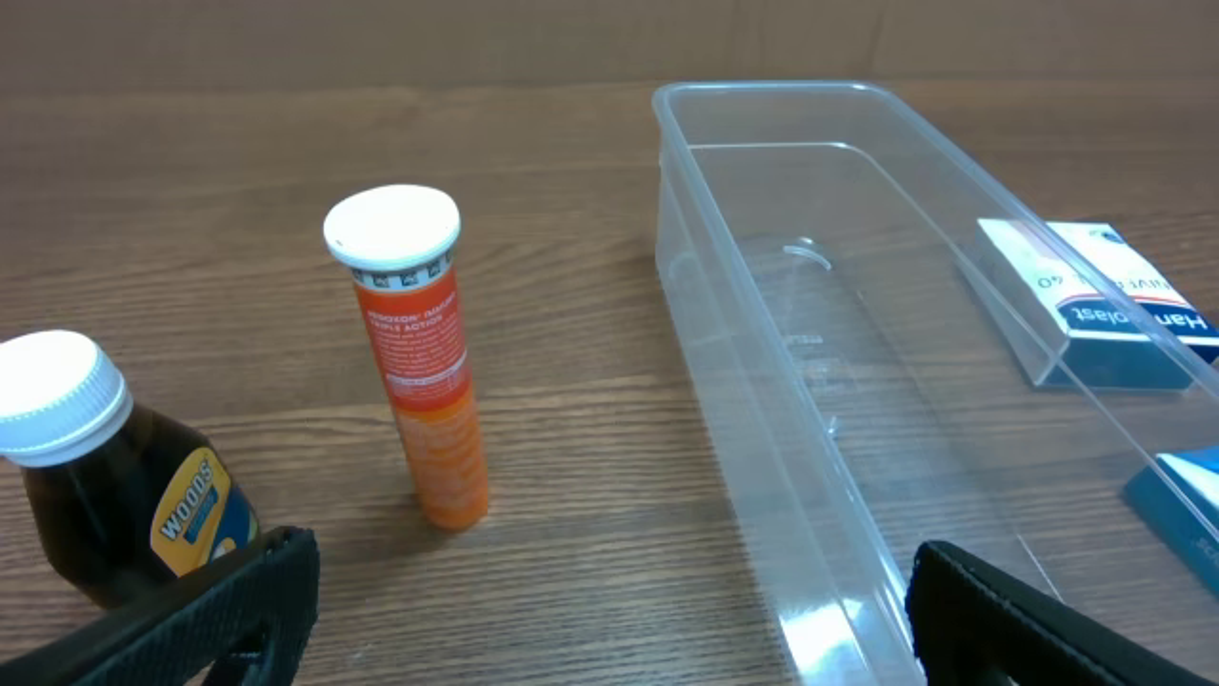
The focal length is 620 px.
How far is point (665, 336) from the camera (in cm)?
33.0
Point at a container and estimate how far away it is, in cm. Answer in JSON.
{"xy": [391, 229], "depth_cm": 15.4}
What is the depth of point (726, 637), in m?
0.219
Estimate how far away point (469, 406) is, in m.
0.203
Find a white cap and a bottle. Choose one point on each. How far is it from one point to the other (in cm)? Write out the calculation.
White cap: at (65, 399), depth ~ 14.4 cm
Bottle: at (138, 502), depth ~ 16.8 cm
Offset across the image ~ 3.0 cm
Depth offset = 16.8 - 14.4 = 2.4 cm
Distance = sqrt(offset across the image**2 + depth offset**2) = sqrt(3.0**2 + 2.4**2) = 3.8 cm
